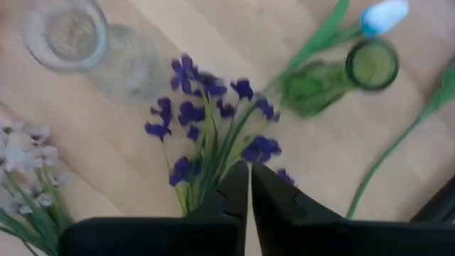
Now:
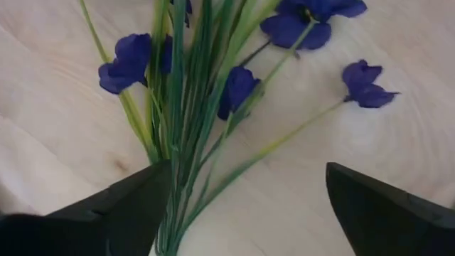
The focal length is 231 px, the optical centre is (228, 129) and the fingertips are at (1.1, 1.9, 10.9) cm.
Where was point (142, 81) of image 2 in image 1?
[185, 179]
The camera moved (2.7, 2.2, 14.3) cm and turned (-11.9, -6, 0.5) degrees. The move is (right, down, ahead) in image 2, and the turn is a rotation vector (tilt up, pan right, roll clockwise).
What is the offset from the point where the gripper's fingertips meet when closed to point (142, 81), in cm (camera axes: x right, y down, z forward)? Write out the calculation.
In image 1: (185, 179)
Lens distortion: small
Corrected for the turn = (185, 179) rotated by (11.9, 6, -0.5) degrees = (211, 130)
Shift in x = 211 - 142 = 69 px
Pixels from centre = 211 - 228 = -17 px
Depth = (focal length * move right - pixels from centre * move ahead) / shift = (231 * 2.7 - (-17) * 14.3) / 69 = (623.7 - (-243.1)) / 69 = 866.8 / 69 = 12.6 cm
Right of the camera = (x - centre x) * depth / focal length = (142 - 228) * 12.6 / 231 = -4.7 cm
Down from the camera = (y - centre y) * depth / focal length = (81 - 129) * 12.6 / 231 = -2.6 cm
Offset = (right, down, depth) - fingertips = (-4.7, -2.6, 12.6) - (1.1, 1.9, 10.9) = (-5.8, -4.5, 1.7) cm
Would the fingertips close on that exact spot? no
